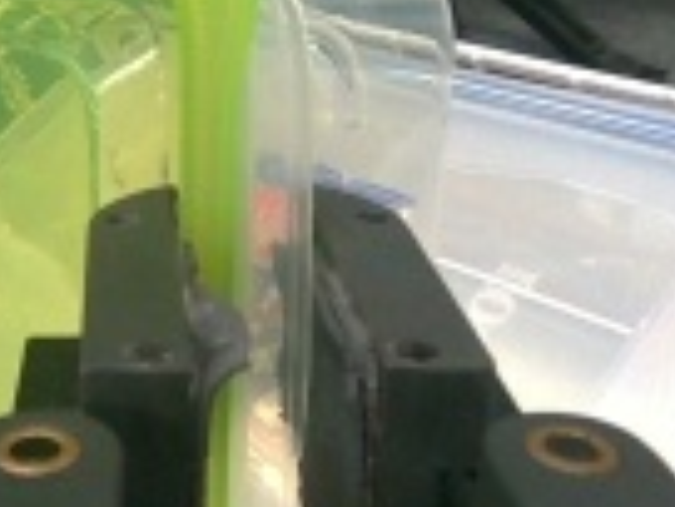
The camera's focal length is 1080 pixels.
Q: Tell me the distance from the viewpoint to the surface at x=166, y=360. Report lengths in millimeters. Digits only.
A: 76
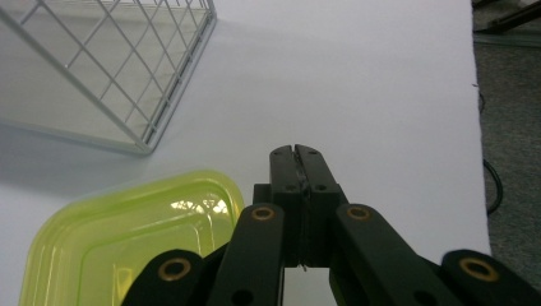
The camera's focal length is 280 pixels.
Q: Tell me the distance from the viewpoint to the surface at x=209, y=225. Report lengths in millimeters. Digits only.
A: 176
